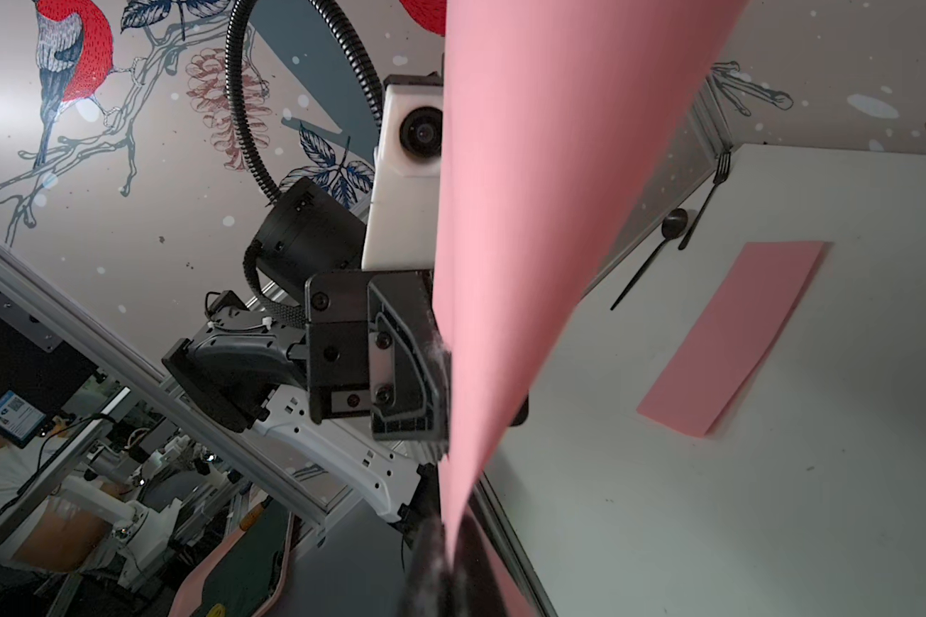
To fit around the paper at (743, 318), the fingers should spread 9.4 centimeters.
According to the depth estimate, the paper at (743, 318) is 62.1 centimeters from the camera.
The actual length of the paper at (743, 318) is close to 30.3 centimeters.
